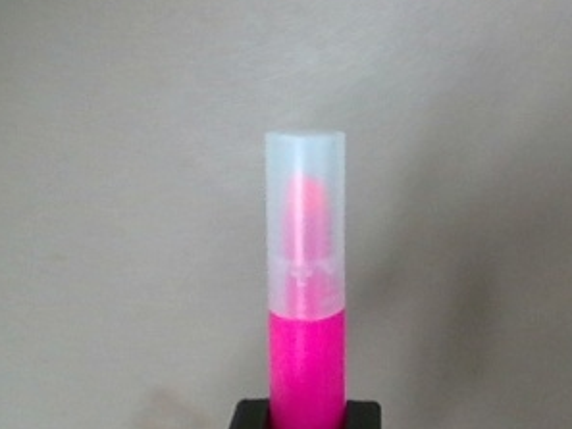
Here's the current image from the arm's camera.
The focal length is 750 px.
How far apart are point column 52, row 97 and the pink marker seen at column 303, row 349 in real space, point to point? Answer in a sentence.
Answer:
It's about 21.2 centimetres.
How far away does the pink marker seen at column 303, row 349 sit from the point where this was shot? Tell me briefly.
Answer:
Roughly 15.0 centimetres.
How far does point column 22, row 39 lie from the point of view of this shot? Answer in a sentence.
Answer:
Point column 22, row 39 sits about 31.9 centimetres away.
What's the depth to point column 459, row 301? Tell me briefly.
Answer:
About 30.8 centimetres.
how far point column 447, row 114 from point column 22, row 39
Answer in a sentence.
Answer:
My estimate is 18.0 centimetres.
I want to know how far point column 239, row 135 is from the camera. Tell me briefly.
Answer:
31.1 centimetres or so.
Depth of point column 447, row 114 from the viewer? Tell me briefly.
Answer:
Estimated at 29.8 centimetres.
